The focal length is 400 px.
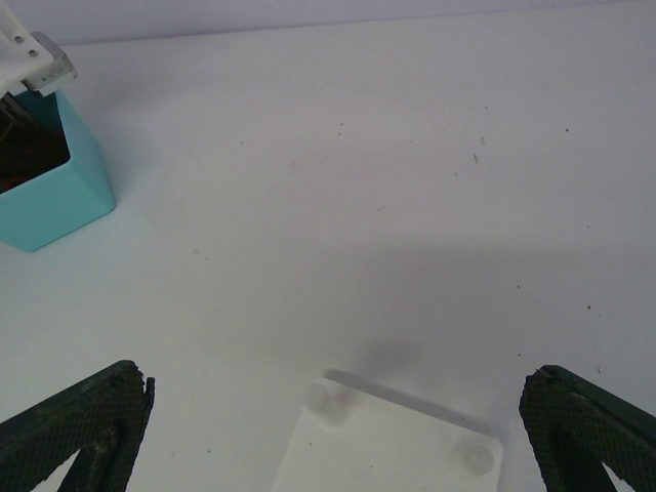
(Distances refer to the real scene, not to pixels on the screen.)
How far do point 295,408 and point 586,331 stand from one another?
0.672ft

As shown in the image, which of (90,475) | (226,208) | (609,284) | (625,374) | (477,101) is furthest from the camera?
(477,101)

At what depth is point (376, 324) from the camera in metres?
0.296

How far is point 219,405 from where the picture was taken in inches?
11.07

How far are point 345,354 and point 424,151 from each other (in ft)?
0.679

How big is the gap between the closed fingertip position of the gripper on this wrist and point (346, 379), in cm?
19.1

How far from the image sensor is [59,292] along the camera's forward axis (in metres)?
0.356

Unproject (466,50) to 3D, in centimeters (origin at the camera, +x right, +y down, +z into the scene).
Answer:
(15.5, -22.3, 45.0)

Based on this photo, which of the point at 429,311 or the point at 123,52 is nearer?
the point at 429,311

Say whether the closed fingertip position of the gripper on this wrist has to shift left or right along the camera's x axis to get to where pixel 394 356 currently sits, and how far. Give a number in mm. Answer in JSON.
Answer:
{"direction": "right", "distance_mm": 45}

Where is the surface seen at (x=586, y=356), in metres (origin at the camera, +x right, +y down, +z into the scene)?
(0.170, 0.072, 0.262)

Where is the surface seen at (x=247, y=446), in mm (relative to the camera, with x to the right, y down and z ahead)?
(-54, 132, 264)

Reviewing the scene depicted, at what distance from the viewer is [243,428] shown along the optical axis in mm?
270

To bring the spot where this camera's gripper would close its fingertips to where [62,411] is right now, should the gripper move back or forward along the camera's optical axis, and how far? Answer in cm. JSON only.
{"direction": "back", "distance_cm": 2.9}

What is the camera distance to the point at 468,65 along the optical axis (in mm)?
436

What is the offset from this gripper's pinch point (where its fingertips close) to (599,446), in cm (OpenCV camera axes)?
(4.6, 0.1, -2.7)

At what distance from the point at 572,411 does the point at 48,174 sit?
1.257 feet

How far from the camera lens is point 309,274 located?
12.88 inches

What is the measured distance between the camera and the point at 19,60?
317mm

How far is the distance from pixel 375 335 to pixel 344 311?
3.0cm

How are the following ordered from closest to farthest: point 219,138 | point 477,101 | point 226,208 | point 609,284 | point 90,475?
point 90,475 → point 609,284 → point 226,208 → point 477,101 → point 219,138

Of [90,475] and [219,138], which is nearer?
[90,475]

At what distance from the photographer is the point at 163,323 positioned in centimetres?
32.4

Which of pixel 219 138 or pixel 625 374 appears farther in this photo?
pixel 219 138

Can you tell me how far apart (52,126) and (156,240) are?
0.172 meters

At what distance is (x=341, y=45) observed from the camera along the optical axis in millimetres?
491

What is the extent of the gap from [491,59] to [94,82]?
0.506 meters
